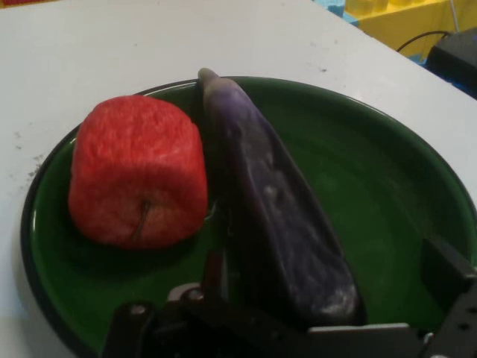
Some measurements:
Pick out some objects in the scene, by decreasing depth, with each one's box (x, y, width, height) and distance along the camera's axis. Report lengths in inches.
green plate: [22, 78, 455, 279]; 10.6 in
red apple: [69, 95, 138, 153]; 7.9 in
purple eggplant: [198, 69, 169, 260]; 7.3 in

